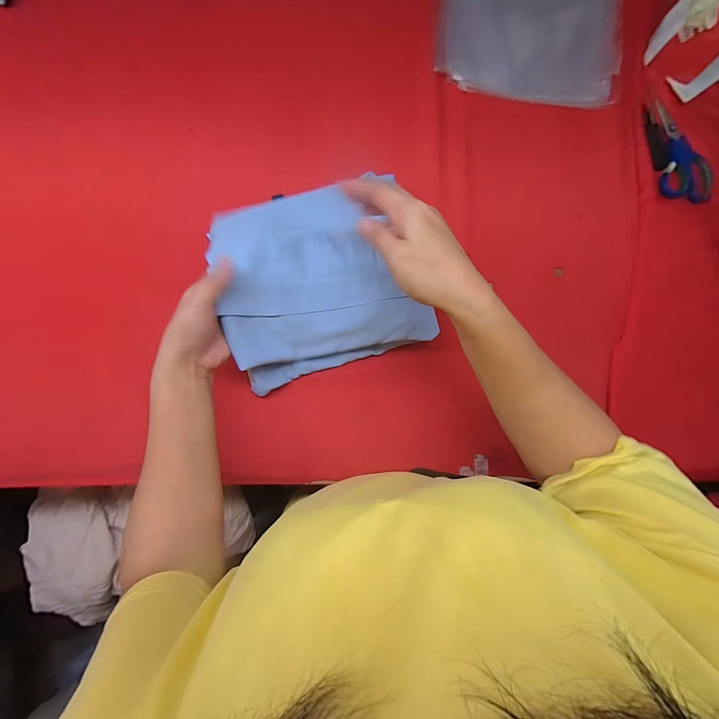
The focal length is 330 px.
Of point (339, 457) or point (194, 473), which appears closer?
point (194, 473)

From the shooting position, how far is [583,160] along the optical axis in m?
0.460

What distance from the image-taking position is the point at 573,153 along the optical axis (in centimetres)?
46.0

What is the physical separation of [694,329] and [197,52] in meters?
0.830

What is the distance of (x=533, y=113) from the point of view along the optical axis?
454 millimetres

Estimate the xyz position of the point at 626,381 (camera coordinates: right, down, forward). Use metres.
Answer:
(0.370, 0.030, 0.451)

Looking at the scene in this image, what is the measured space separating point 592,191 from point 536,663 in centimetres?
55.6

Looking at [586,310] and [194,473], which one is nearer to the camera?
[194,473]

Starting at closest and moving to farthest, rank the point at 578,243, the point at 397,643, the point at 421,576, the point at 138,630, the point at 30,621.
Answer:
1. the point at 397,643
2. the point at 421,576
3. the point at 138,630
4. the point at 578,243
5. the point at 30,621

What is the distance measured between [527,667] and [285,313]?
1.089ft

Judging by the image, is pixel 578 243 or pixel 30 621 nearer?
pixel 578 243

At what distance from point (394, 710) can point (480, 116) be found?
0.596 meters

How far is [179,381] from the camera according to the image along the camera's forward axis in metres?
0.313

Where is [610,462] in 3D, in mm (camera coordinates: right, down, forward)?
(198, 81, 256)

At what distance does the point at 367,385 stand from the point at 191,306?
23.2 centimetres

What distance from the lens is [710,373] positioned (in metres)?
0.449

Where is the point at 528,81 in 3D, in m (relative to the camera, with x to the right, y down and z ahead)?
(0.234, -0.385, 0.451)

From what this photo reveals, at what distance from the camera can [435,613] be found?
0.162 m

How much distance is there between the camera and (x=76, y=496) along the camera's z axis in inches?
22.19

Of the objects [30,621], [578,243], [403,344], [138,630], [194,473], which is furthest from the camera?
[30,621]

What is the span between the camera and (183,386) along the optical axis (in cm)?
31.5

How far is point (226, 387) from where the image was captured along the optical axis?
1.326 ft

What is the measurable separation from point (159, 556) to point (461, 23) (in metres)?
0.716
